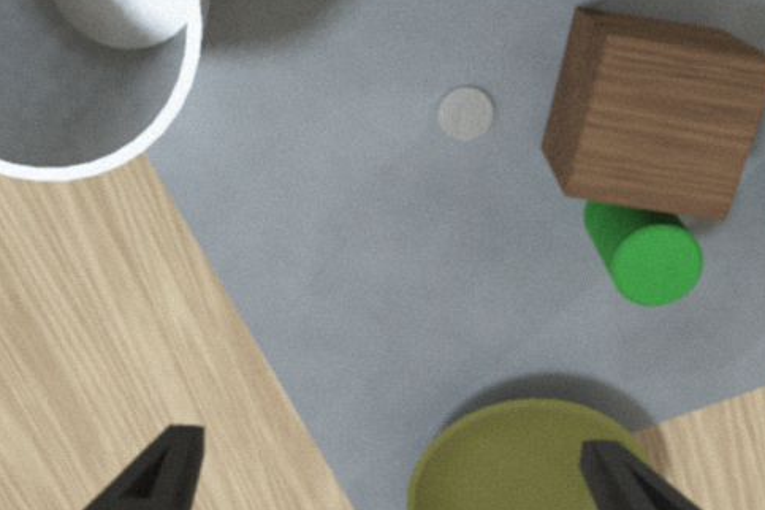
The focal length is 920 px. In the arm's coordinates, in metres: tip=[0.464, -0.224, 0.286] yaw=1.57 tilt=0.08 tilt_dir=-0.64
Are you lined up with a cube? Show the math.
Cube: pixel (654, 113)
Where the gripper would land: (388, 67)
Gap right in the image: about 0.075 m
Gap up in the image: about 0.002 m
Image right, in the arm's axes = (cos(yaw), sin(yaw)) = (cos(1.57), sin(1.57)) = (0.001, 1.000)
Image up, in the arm's axes = (-sin(yaw), cos(yaw)) = (-1.000, 0.001)
Move = gap right * image right + gap up * image up = 0.075 * (0.001, 1.000) + 0.002 * (-1.000, 0.001) = (-0.002, 0.075) m
Target = tip + move = (0.464, -0.224) + (-0.002, 0.075) = (0.462, -0.149) m
Length of the move = sqrt((-0.002)^2 + 0.075^2) = 0.075 m
Lined up (within 0.02 m)? 0.075 >= 0.02, so no
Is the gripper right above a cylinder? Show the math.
Cylinder: pixel (645, 252)
Where the gripper would land: (388, 67)
Gap right in the image: about 0.081 m
Gap up in the image: about -0.042 m
Image right, in the arm's axes = (cos(yaw), sin(yaw)) = (cos(1.57), sin(1.57)) = (0.001, 1.000)
Image up, in the arm's axes = (-sin(yaw), cos(yaw)) = (-1.000, 0.001)
Move = gap right * image right + gap up * image up = 0.081 * (0.001, 1.000) + (-0.042) * (-1.000, 0.001) = (0.042, 0.081) m
Target = tip + move = (0.464, -0.224) + (0.042, 0.081) = (0.506, -0.143) m
Length of the move = sqrt(0.042^2 + 0.081^2) = 0.091 m
Lined up (within 0.02 m)? 0.091 >= 0.02, so no
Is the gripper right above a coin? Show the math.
Coin: pixel (464, 113)
Where the gripper would land: (388, 67)
Gap right in the image: about 0.027 m
Gap up in the image: about -0.014 m
Image right, in the arm's axes = (cos(yaw), sin(yaw)) = (cos(1.57), sin(1.57)) = (0.001, 1.000)
Image up, in the arm's axes = (-sin(yaw), cos(yaw)) = (-1.000, 0.001)
Move = gap right * image right + gap up * image up = 0.027 * (0.001, 1.000) + (-0.014) * (-1.000, 0.001) = (0.014, 0.027) m
Target = tip + move = (0.464, -0.224) + (0.014, 0.027) = (0.478, -0.197) m
Length of the move = sqrt(0.014^2 + 0.027^2) = 0.030 m
Lined up (within 0.02 m)? 0.030 >= 0.02, so no
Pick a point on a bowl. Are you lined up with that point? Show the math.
Bowl: pixel (515, 499)
Where the gripper would land: (388, 67)
Gap right in the image: about 0.062 m
Gap up in the image: about -0.171 m
Image right, in the arm's axes = (cos(yaw), sin(yaw)) = (cos(1.57), sin(1.57)) = (0.001, 1.000)
Image up, in the arm's axes = (-sin(yaw), cos(yaw)) = (-1.000, 0.001)
Move = gap right * image right + gap up * image up = 0.062 * (0.001, 1.000) + (-0.171) * (-1.000, 0.001) = (0.171, 0.062) m
Target = tip + move = (0.464, -0.224) + (0.171, 0.062) = (0.635, -0.162) m
Length of the move = sqrt(0.171^2 + 0.062^2) = 0.182 m
Lined up (within 0.02 m)? 0.182 >= 0.02, so no
